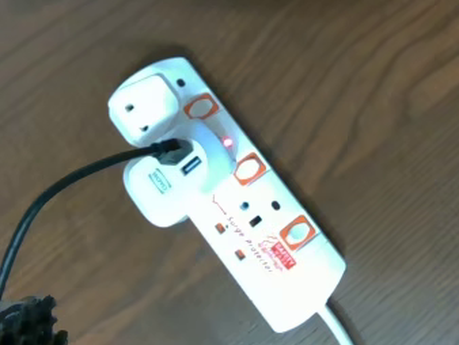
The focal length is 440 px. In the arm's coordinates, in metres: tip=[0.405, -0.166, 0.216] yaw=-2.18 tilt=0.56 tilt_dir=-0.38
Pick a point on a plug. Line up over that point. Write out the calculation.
Plug: pixel (159, 185)
Spot straight below the gripper: (300, 247)
Gap right in the image ≈ -0.085 m
Gap up in the image ≈ 0.040 m
Image right, in the arm's axes = (cos(yaw), sin(yaw)) = (cos(-2.18), sin(-2.18)) = (-0.572, -0.820)
Image up, in the arm's axes = (-sin(yaw), cos(yaw)) = (0.820, -0.572)
Move = gap right × image right + gap up × image up = -0.085 × (-0.572, -0.820) + 0.040 × (0.820, -0.572) = (0.081, 0.047) m
Goal = tip + move = (0.405, -0.166) + (0.081, 0.047) = (0.486, -0.119) m
Length of the move = √(0.081² + 0.047²) = 0.094 m
Lined up before moving (within 0.02 m)? 0.094 ≥ 0.02, so no
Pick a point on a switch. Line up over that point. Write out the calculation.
Switch: pixel (250, 169)
Spot straight below the gripper: (300, 247)
Gap right in the image ≈ -0.034 m
Gap up in the image ≈ 0.053 m
Image right, in the arm's axes = (cos(yaw), sin(yaw)) = (cos(-2.18), sin(-2.18)) = (-0.572, -0.820)
Image up, in the arm's axes = (-sin(yaw), cos(yaw)) = (0.820, -0.572)
Move = gap right × image right + gap up × image up = -0.034 × (-0.572, -0.820) + 0.053 × (0.820, -0.572) = (0.063, -0.002) m
Goal = tip + move = (0.405, -0.166) + (0.063, -0.002) = (0.468, -0.168) m
Length of the move = √(0.063² + (-0.002)²) = 0.063 m
Lined up before moving (within 0.02 m)? 0.063 ≥ 0.02, so no
